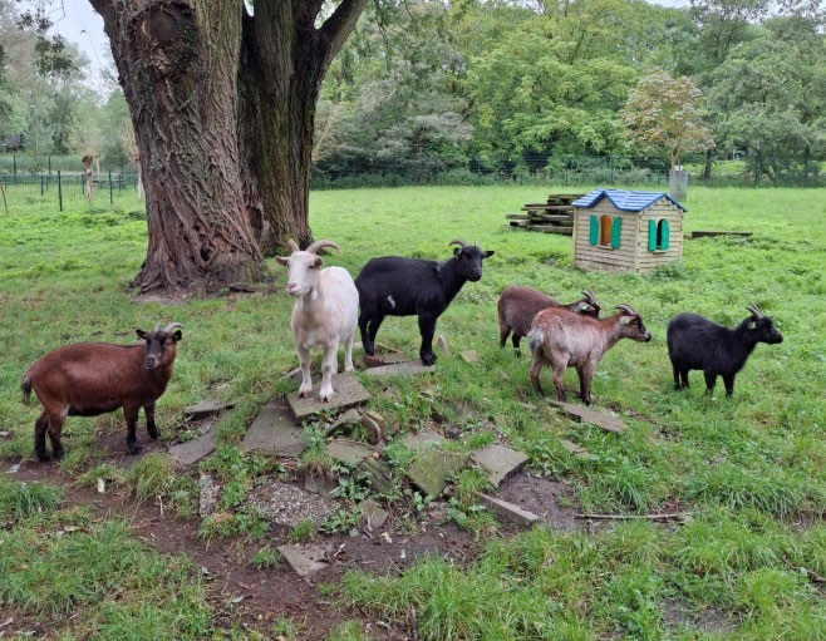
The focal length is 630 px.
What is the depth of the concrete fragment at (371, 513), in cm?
427.7
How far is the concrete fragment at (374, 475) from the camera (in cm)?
458.2
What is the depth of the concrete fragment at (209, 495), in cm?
440.2
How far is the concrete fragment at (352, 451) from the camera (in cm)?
472.7
